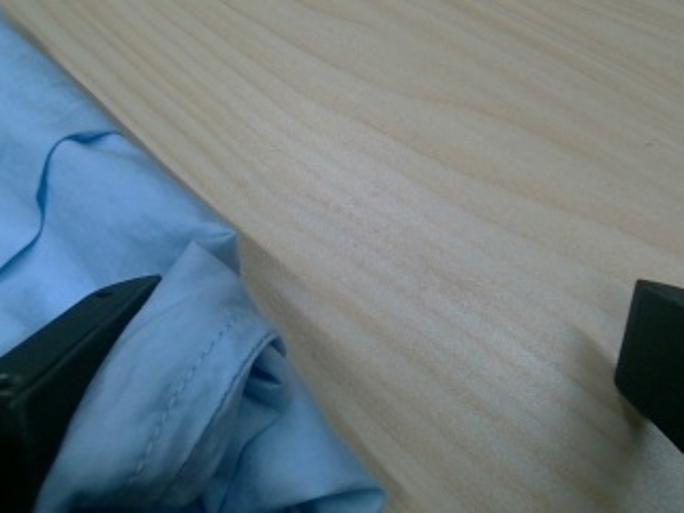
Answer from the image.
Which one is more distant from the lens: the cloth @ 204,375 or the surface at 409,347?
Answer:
surface at 409,347
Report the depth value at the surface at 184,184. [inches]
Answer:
4.8
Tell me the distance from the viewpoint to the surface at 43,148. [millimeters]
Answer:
96
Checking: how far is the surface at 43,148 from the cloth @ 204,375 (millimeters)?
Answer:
67
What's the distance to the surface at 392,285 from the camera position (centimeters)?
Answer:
10.6
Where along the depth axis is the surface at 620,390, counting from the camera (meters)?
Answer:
0.092
